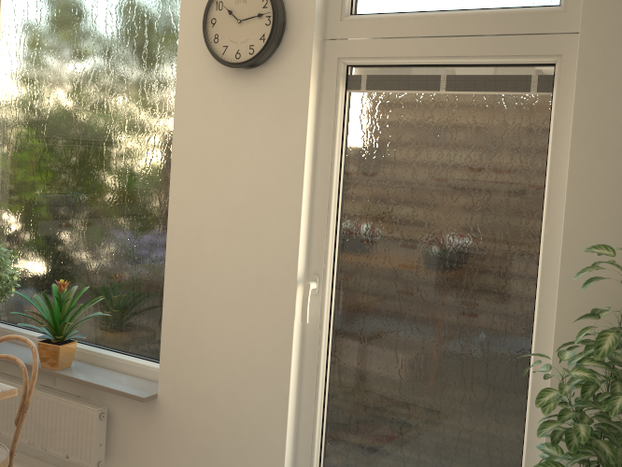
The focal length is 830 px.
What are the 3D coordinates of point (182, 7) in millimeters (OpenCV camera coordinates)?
(-547, -967, 3475)

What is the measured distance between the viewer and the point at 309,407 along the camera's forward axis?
3.34 meters

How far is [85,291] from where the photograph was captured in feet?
13.4

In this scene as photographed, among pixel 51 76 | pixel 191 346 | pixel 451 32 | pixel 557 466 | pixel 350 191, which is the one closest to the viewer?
pixel 557 466

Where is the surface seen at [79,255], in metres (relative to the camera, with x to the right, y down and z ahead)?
(-1.16, 0.11, 4.10)

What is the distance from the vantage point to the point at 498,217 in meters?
2.95

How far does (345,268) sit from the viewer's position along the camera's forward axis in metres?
3.27

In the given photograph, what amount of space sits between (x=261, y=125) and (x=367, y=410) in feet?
3.90

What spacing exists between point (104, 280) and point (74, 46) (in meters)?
1.18

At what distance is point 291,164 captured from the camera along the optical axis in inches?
127

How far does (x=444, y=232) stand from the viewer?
306 cm

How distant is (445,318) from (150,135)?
1.64 m

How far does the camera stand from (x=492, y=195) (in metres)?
2.96

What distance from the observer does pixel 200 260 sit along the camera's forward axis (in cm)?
349

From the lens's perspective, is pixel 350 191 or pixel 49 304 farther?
pixel 49 304

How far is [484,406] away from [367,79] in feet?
4.20

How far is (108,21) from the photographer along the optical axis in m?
3.93

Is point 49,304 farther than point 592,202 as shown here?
Yes

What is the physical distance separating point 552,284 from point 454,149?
583mm

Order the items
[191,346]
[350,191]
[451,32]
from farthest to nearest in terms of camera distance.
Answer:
[191,346]
[350,191]
[451,32]

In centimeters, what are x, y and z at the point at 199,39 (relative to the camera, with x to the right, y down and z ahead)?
(-47, -82, 344)

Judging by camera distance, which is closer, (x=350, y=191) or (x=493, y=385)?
(x=493, y=385)

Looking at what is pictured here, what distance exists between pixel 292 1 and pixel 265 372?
4.83 feet
